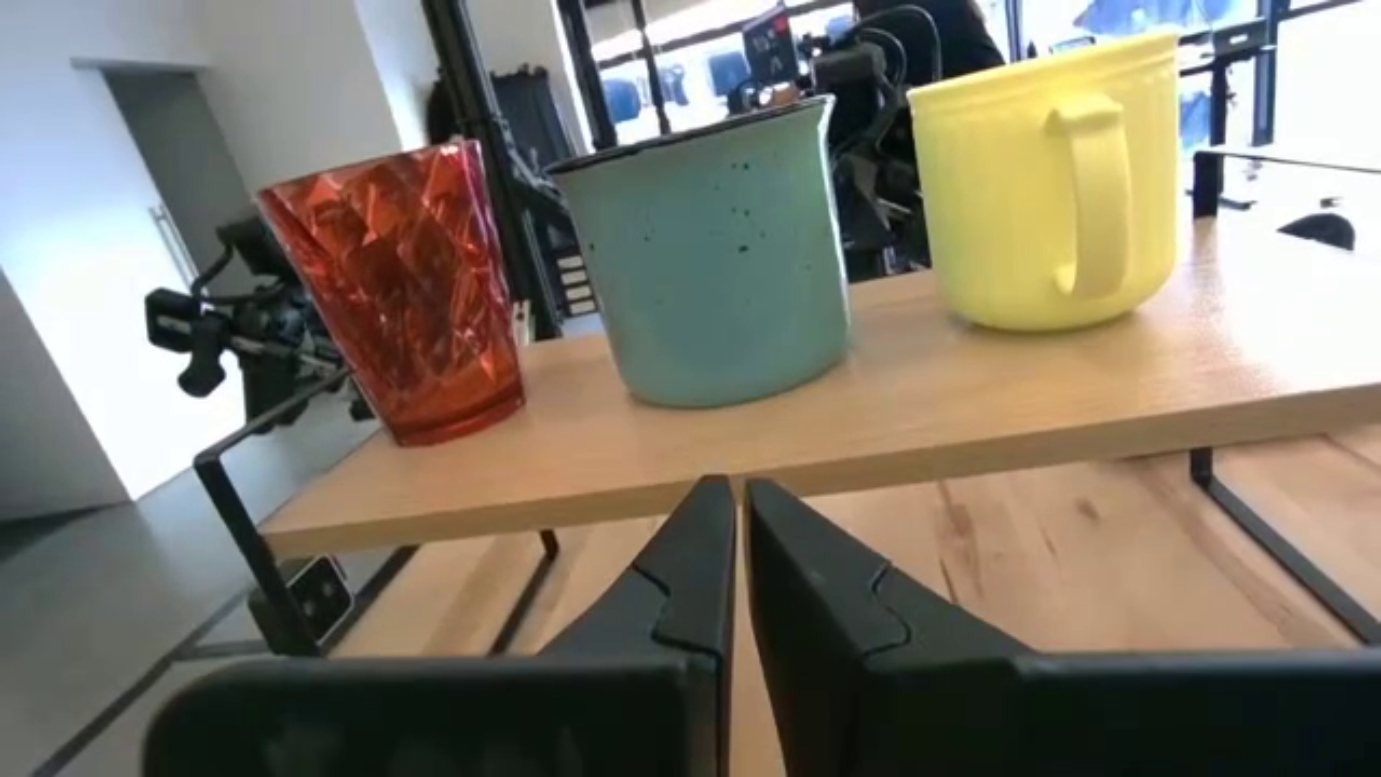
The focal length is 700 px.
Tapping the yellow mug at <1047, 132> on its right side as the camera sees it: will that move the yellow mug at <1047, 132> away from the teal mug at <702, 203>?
no
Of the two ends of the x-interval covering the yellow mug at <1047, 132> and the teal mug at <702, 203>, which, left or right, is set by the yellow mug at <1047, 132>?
right
